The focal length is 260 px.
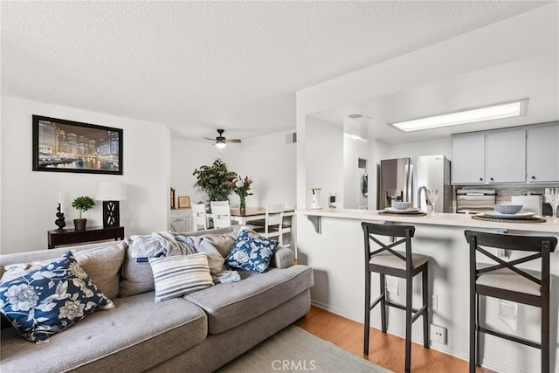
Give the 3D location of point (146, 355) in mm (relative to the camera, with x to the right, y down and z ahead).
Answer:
(-702, 893, 1383)

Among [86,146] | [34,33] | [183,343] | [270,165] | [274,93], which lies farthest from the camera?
[270,165]

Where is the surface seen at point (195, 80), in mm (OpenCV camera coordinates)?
(-887, -1112, 2760)

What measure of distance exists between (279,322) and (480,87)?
2556 millimetres

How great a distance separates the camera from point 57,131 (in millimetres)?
3594

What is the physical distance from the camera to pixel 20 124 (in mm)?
3332

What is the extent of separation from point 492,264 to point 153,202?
4584mm

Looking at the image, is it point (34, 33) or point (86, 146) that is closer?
point (34, 33)

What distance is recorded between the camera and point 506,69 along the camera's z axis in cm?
185

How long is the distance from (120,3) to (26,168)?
3.03m

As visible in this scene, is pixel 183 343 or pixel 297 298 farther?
pixel 297 298

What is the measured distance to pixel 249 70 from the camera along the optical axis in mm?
2510

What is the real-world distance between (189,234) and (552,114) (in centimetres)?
420

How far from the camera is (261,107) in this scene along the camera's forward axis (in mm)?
3674

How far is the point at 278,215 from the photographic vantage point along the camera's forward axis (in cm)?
442

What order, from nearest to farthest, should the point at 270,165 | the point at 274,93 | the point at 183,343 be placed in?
the point at 183,343 → the point at 274,93 → the point at 270,165

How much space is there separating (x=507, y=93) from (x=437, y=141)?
7.55 feet

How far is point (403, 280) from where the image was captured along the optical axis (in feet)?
7.41

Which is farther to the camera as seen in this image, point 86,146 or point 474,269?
point 86,146

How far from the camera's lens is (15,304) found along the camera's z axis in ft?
4.65

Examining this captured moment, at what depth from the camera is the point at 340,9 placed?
167cm

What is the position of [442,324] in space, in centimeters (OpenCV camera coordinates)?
(127, 108, 205)

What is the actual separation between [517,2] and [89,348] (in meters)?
3.08
